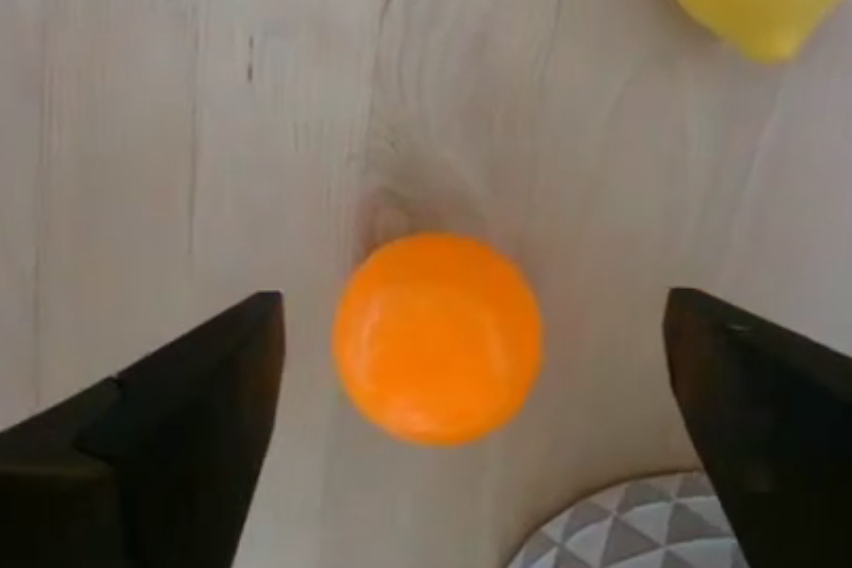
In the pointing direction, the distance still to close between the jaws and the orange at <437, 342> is 0.037 m.
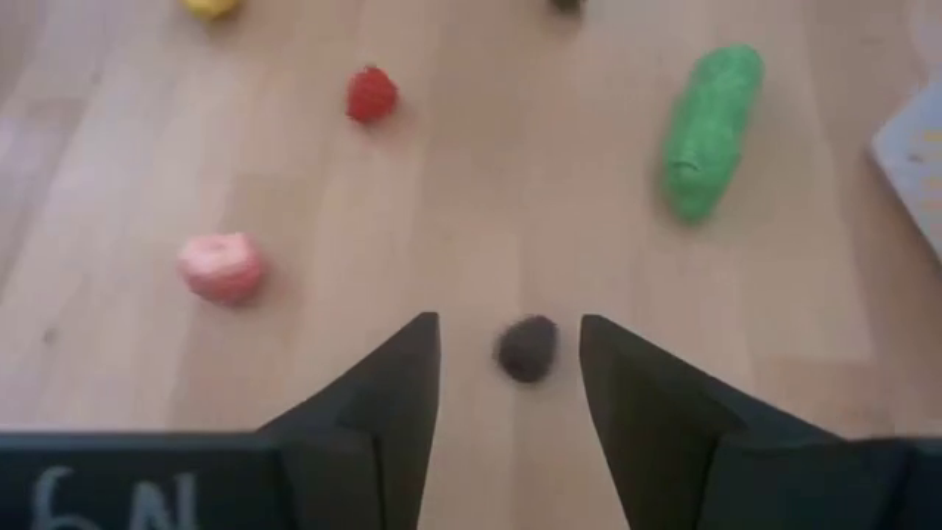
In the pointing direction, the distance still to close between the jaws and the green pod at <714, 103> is 0.116 m.
